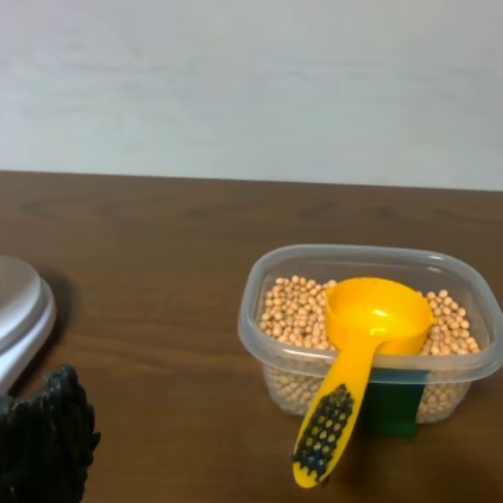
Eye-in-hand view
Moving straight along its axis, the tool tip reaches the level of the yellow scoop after 170 mm.
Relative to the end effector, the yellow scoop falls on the right.
